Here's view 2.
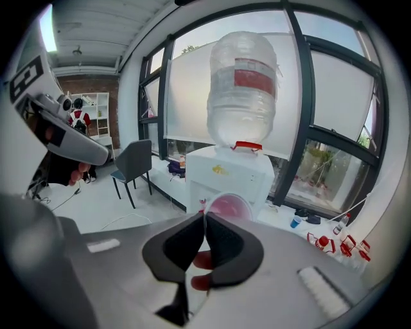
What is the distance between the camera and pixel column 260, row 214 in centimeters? 63.6 centimetres.
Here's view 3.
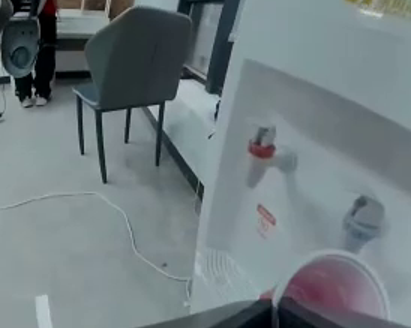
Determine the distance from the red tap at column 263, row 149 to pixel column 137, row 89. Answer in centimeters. 91.0 centimetres.
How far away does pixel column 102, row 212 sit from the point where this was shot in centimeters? 102.3 centimetres.
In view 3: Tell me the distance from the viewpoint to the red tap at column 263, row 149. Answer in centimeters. 18.8 centimetres.
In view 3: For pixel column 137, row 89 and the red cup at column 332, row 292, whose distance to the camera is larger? Pixel column 137, row 89.
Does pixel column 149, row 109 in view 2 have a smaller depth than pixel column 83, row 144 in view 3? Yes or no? No.
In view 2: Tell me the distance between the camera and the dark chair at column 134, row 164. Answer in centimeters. 82.6 centimetres.
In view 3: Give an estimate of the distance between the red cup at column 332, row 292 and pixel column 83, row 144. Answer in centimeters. 149.5 centimetres.
